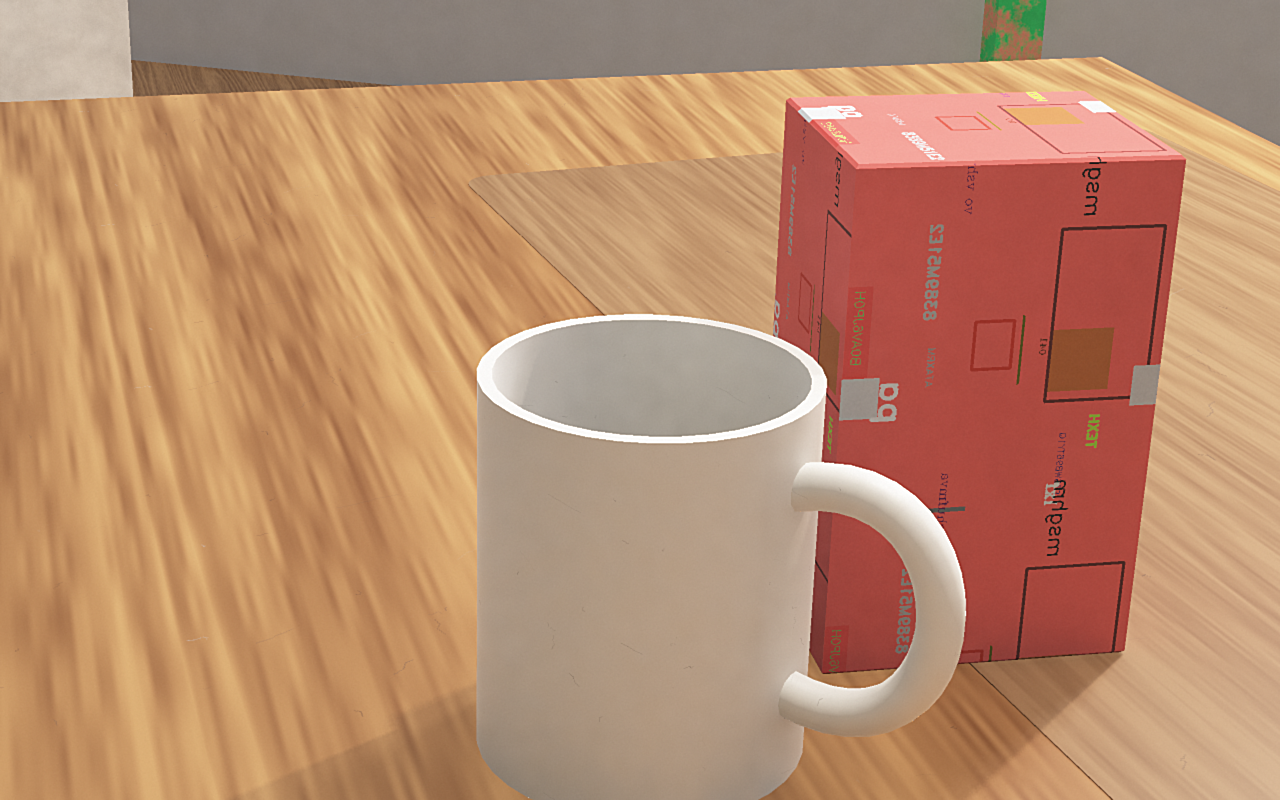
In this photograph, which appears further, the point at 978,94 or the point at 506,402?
the point at 978,94

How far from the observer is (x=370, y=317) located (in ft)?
2.40

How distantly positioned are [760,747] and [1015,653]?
0.295 feet

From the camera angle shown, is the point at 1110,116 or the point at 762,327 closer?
the point at 1110,116

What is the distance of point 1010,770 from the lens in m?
0.48

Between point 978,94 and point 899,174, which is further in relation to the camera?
point 978,94

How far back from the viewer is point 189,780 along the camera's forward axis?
46.8 cm

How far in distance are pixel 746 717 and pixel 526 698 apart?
45 mm

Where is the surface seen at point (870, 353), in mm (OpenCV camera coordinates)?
(51, -10, 488)

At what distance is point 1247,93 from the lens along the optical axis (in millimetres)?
3826

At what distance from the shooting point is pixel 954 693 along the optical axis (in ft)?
1.68

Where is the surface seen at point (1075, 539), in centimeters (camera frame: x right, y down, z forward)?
(10.1, 3.2, 51.6)

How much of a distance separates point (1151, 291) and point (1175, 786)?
0.11m

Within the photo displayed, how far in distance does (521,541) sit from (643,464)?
3.4 centimetres

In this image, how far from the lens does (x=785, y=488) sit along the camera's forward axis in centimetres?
44.3

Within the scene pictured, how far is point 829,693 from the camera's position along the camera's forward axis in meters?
0.46

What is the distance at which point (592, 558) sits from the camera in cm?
43.7

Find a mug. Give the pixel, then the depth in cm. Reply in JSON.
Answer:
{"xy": [673, 563], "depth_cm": 43.6}
